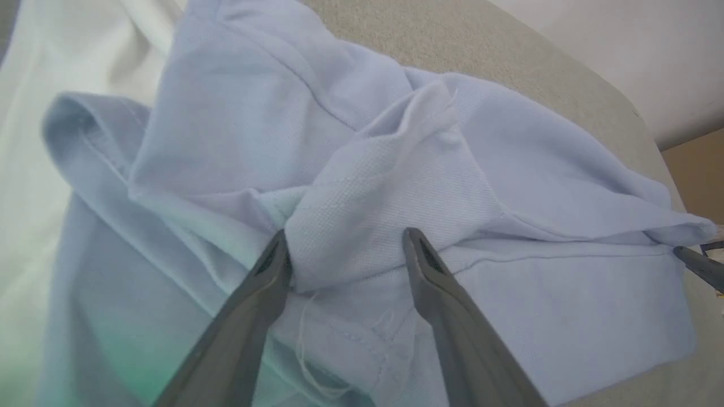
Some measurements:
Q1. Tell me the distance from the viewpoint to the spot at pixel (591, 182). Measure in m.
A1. approx. 0.215m

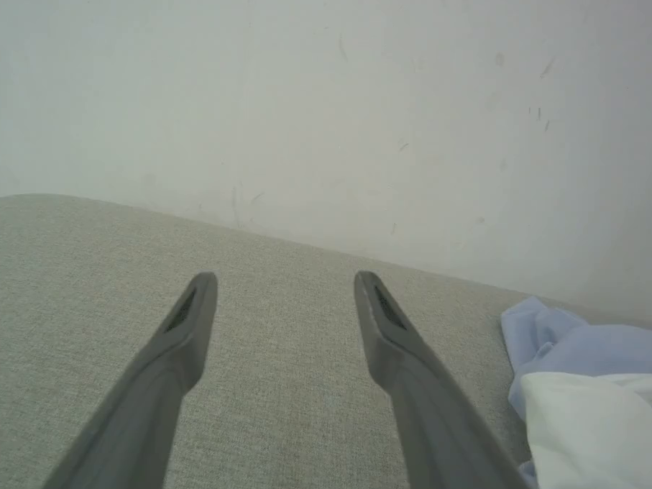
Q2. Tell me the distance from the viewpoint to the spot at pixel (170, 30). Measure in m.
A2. approx. 0.455m

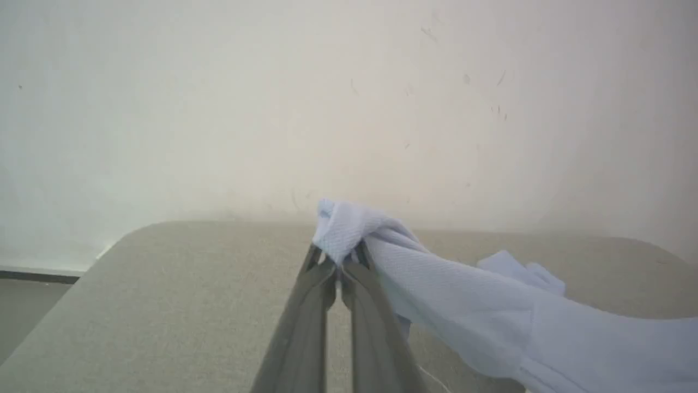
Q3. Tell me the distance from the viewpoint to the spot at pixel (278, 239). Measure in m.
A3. approx. 0.463m

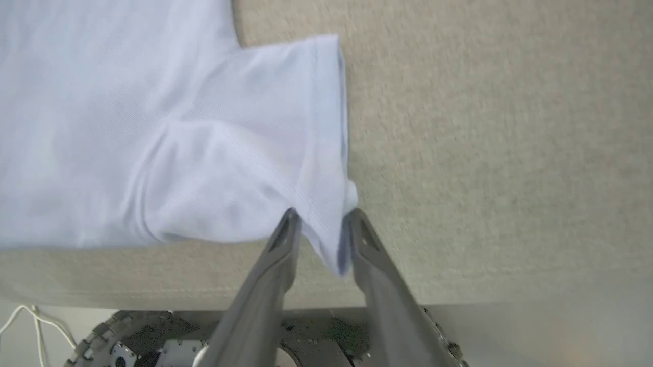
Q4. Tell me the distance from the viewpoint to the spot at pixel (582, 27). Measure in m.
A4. approx. 0.114m

